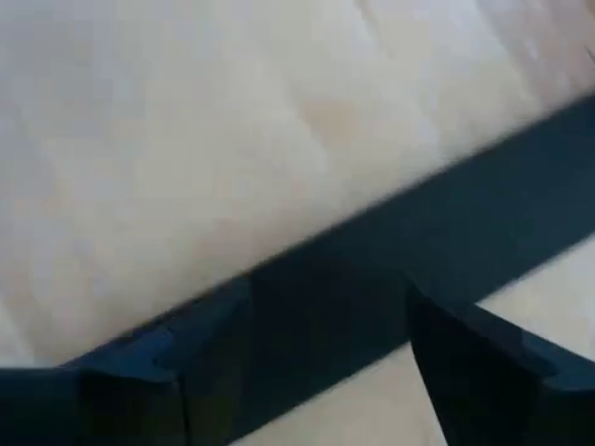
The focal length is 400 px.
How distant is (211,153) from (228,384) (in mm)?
94

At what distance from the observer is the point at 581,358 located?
63 millimetres

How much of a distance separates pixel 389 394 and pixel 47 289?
0.417ft

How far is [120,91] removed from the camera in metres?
0.15

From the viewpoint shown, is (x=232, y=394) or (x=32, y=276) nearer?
(x=232, y=394)

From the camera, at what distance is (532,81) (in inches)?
6.70

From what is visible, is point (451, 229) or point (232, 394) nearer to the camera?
point (232, 394)

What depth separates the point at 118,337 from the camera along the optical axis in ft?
0.45

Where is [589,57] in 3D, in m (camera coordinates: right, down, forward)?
(0.127, -0.072, 0.175)

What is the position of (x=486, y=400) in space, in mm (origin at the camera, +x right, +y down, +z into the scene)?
(32, 30, 68)

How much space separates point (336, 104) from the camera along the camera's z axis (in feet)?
0.52

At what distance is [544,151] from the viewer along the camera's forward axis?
163mm

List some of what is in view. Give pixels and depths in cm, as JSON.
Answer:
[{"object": "flat black bar", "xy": [490, 211], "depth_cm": 15.7}]

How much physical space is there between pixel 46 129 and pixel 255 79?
0.08 meters

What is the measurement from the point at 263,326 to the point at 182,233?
1.74 inches

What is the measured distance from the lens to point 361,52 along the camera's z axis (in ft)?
0.54

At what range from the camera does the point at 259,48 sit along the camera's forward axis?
0.519 ft

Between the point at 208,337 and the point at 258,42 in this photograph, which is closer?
the point at 208,337
